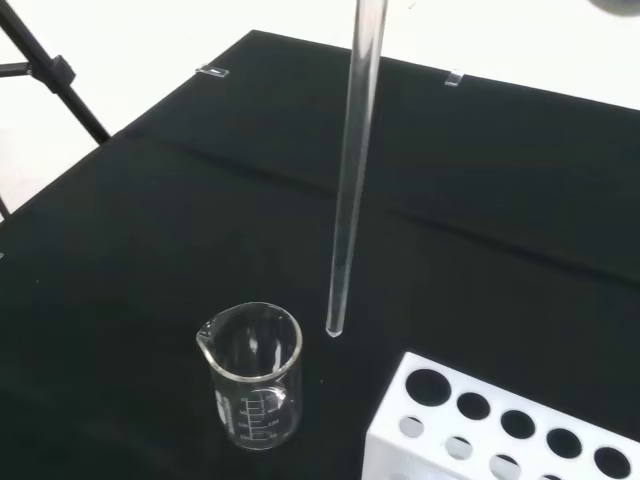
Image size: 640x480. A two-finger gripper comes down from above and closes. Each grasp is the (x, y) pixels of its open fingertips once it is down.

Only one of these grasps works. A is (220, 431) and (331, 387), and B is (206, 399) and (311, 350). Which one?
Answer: B

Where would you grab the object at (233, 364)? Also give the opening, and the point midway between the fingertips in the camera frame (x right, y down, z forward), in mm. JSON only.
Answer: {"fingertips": [[188, 375], [313, 357]], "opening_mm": 90, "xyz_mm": [-51, 90, 440]}

